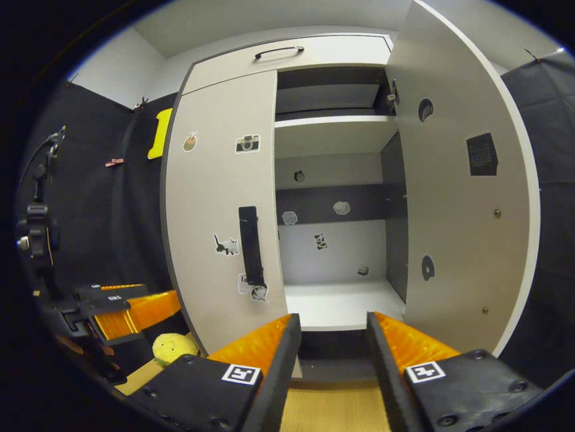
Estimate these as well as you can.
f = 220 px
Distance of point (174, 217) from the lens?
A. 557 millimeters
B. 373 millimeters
B
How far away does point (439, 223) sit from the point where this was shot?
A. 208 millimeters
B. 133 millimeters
A
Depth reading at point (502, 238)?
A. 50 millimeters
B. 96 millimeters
B
